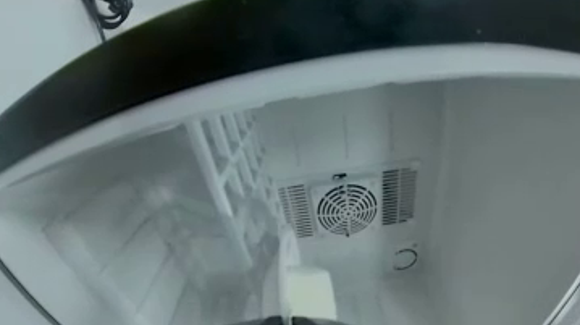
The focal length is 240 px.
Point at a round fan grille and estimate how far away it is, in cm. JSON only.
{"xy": [346, 209], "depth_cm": 31.3}
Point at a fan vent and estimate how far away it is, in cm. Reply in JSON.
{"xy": [293, 198], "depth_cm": 31.9}
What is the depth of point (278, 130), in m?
0.274
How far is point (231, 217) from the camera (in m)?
0.128
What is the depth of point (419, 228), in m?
0.339
